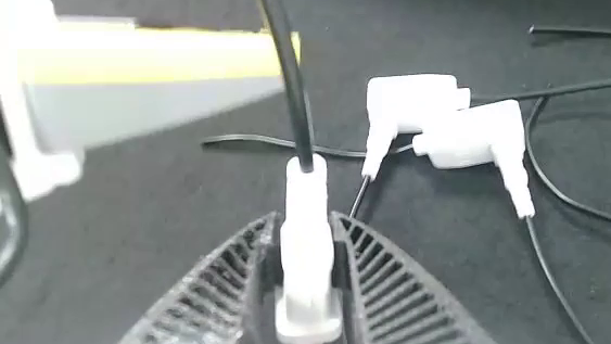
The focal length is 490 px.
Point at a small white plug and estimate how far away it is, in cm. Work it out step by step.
Location: (307, 308)
Opposite edges: (281, 260), (333, 260)
Apparent span = 333 - 281 = 52 px
Physical span ≈ 1.3 cm
Depth = focal length · physical span / apparent span = 490 · 1.3 / 52 = 12.2 cm
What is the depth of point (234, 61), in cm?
12.6
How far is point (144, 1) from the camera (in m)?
0.412
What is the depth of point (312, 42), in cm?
35.0
